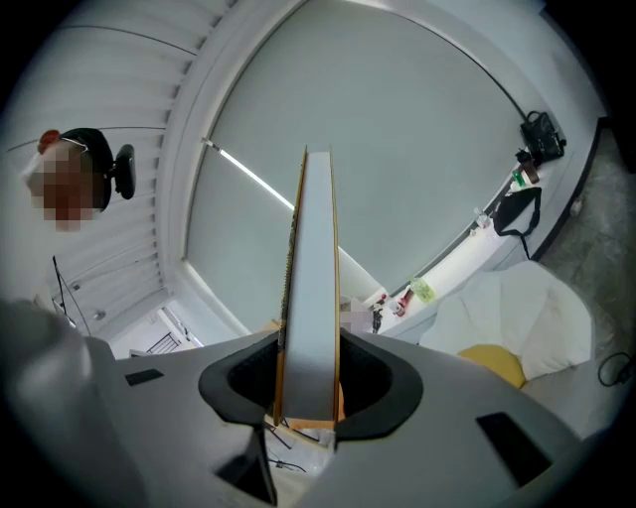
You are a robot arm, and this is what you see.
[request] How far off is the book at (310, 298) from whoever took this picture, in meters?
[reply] 0.090 m
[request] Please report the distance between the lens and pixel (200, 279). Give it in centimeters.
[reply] 163.3 cm
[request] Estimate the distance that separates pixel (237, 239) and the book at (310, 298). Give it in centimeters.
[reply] 129.3 cm
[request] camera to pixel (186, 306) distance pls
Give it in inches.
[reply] 67.6 in
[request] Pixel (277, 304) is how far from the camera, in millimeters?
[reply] 1354 mm
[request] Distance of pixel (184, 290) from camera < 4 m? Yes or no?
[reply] Yes
